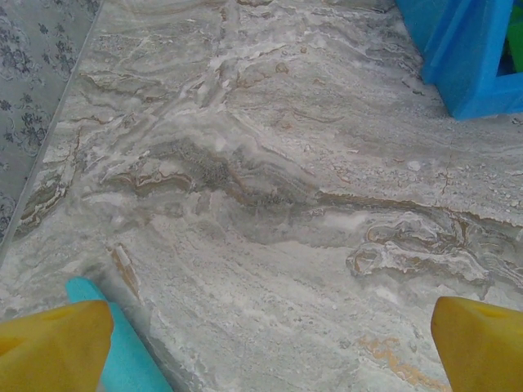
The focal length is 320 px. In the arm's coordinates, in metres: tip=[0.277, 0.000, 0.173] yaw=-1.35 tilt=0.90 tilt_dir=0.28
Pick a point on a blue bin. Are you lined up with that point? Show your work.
Blue bin: at (458, 36)
Where the gripper would land if lowered straight down: (287, 338)
Gap right in the picture: about 0.141 m
Gap up in the picture: about 0.211 m
Picture right, in the arm's axes = (cos(yaw), sin(yaw)) = (cos(-1.35), sin(-1.35)) = (0.219, -0.976)
Picture up, in the arm's axes = (-sin(yaw), cos(yaw)) = (0.976, 0.219)
Move = gap right * picture right + gap up * picture up = 0.141 * (0.219, -0.976) + 0.211 * (0.976, 0.219) = (0.237, -0.091) m
Goal = tip + move = (0.277, 0.000) + (0.237, -0.091) = (0.514, -0.091) m
Length of the move = sqrt(0.237^2 + (-0.091)^2) = 0.254 m
Lined up (within 0.02 m)? 0.254 >= 0.02, so no
